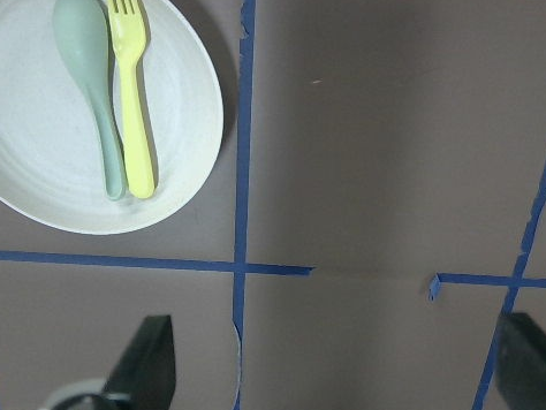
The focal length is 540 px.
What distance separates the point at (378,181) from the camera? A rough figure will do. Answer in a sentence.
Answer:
The distance between the lens and the point at (378,181) is 42 cm.
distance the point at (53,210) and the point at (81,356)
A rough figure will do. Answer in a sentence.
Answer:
A string stretched from the point at (53,210) to the point at (81,356) would measure 17 cm.
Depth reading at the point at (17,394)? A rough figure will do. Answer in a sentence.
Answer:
From where the picture was taken, the point at (17,394) is about 54 cm away.
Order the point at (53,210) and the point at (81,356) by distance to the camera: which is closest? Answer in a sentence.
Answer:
Between the point at (53,210) and the point at (81,356), the one that comes first in depth is the point at (53,210).
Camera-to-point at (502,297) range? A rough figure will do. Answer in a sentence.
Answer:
The distance between the lens and the point at (502,297) is 47 cm.
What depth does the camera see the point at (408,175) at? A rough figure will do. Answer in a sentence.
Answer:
Relative to the camera, the point at (408,175) sits at a depth of 42 cm.
